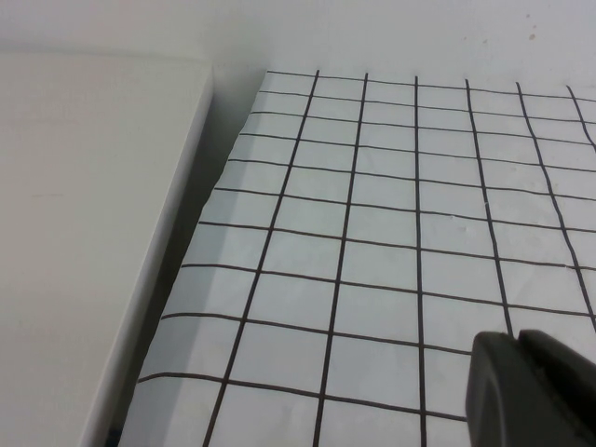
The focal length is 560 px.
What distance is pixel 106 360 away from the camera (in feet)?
0.941

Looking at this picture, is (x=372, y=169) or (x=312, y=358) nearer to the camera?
(x=312, y=358)

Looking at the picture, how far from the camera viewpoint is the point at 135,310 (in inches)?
12.79

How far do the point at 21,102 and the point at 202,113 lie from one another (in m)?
0.158

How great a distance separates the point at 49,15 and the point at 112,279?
1.199 ft

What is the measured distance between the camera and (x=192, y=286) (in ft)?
1.069

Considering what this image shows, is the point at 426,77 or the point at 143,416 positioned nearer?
the point at 143,416

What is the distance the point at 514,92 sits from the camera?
0.532 metres

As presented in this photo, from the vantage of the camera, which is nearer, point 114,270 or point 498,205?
point 114,270

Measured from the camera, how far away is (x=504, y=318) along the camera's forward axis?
0.313 meters

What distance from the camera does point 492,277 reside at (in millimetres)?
338

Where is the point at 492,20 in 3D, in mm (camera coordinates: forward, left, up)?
(520, -178, 190)

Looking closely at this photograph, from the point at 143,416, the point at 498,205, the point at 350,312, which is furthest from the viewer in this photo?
the point at 498,205

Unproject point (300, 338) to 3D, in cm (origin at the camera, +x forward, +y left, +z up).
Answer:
(29.8, 0.0, -6.0)

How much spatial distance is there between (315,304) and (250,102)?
339mm

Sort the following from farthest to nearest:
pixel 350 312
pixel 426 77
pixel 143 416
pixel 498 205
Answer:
pixel 426 77, pixel 498 205, pixel 350 312, pixel 143 416

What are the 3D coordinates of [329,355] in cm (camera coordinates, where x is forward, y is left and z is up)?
(28.9, -1.5, -6.7)

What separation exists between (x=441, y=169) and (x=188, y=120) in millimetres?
218

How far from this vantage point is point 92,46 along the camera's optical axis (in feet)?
1.908

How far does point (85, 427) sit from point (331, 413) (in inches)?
4.46

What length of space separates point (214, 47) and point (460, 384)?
1.384ft

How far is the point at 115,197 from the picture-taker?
1.298ft

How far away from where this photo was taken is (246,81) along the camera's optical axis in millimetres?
586
